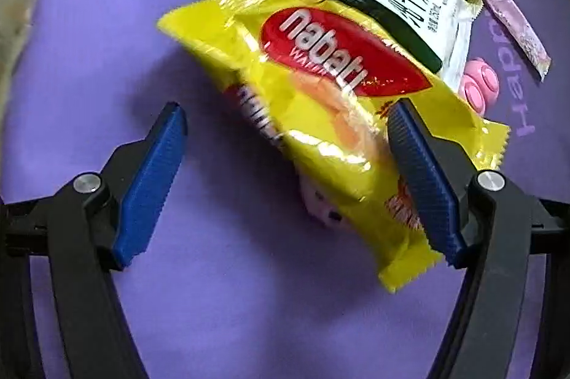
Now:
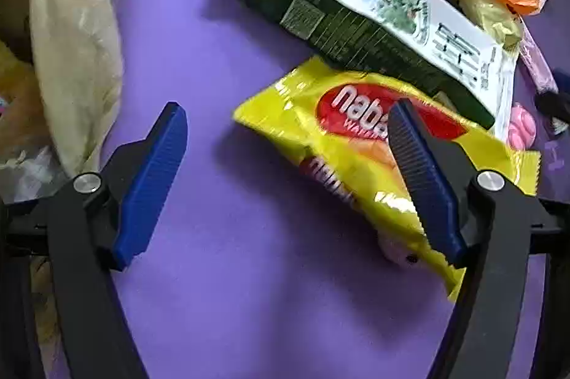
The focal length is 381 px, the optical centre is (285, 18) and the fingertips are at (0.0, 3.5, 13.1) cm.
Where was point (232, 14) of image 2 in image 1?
out of view
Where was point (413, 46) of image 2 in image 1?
out of view
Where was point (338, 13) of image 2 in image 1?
out of view
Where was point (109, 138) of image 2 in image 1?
[22, 61]
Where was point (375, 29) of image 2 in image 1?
out of view
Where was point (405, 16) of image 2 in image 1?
out of view
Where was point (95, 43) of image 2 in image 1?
out of view
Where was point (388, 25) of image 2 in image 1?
out of view
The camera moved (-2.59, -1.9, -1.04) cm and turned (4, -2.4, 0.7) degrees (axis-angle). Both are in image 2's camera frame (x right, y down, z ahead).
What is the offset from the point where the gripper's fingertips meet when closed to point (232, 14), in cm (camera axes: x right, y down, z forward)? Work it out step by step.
Same point in image 1: out of view, so can't triangulate
Estimated depth: about 17.7 cm
Right of the camera = (x - centre x) * depth / focal length = (232 - 285) * 17.7 / 381 = -2.5 cm
Down from the camera = (y - centre y) * depth / focal length = (14 - 18) * 17.7 / 381 = -0.2 cm
Offset = (right, down, depth) - fingertips = (-2.5, -0.2, 17.7) - (0.0, 3.5, 13.1) = (-2.5, -3.7, 4.6) cm
Between the fingers? no
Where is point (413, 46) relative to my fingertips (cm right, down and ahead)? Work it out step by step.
Same point in image 1: out of view, so can't triangulate
Estimated depth: about 15.8 cm
Right of the camera: about 5.6 cm
Down from the camera: about 1.2 cm
Offset = (right, down, depth) - fingertips = (5.6, 1.2, 15.8) - (0.0, 3.5, 13.1) = (5.6, -2.3, 2.7) cm
Between the fingers? no
